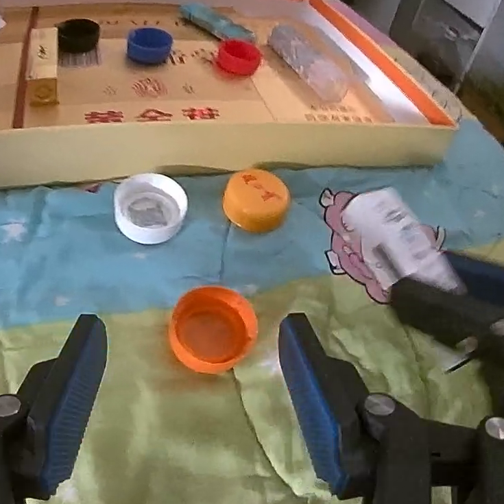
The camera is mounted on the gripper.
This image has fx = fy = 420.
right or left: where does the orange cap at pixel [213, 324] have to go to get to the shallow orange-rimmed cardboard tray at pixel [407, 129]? right
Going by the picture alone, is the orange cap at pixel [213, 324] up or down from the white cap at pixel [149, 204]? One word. down
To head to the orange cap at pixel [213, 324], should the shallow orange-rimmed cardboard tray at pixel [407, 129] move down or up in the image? down
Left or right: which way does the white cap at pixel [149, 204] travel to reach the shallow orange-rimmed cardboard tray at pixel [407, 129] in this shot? right
